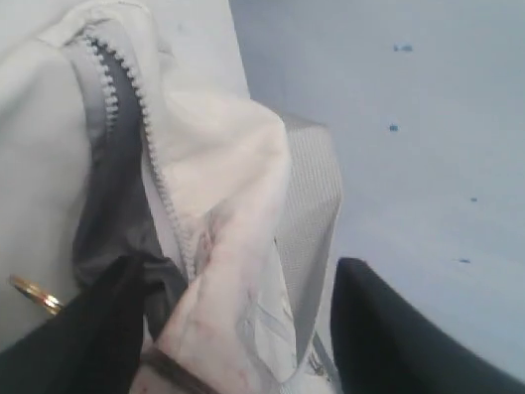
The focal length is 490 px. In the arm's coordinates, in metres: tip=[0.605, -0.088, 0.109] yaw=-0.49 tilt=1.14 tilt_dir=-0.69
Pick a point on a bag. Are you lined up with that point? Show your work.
Bag: at (228, 169)
Spot straight below the gripper: (20, 210)
Gap right in the image ≈ 0.066 m
Gap up in the image ≈ -0.013 m, after correcting for the viewing angle (in raw pixels, the point is above the landing spot)
Image right, in the arm's axes = (cos(yaw), sin(yaw)) = (cos(-0.49), sin(-0.49)) = (0.882, -0.471)
Image up, in the arm's axes = (-sin(yaw), cos(yaw)) = (0.471, 0.882)
Move = gap right * image right + gap up * image up = 0.066 * (0.882, -0.471) + (-0.013) * (0.471, 0.882) = (0.052, -0.043) m
Target = tip + move = (0.605, -0.088) + (0.052, -0.043) = (0.657, -0.131) m
Length of the move = sqrt(0.052^2 + (-0.043)^2) = 0.067 m
Lined up (within 0.02 m)? 0.067 >= 0.02, so no
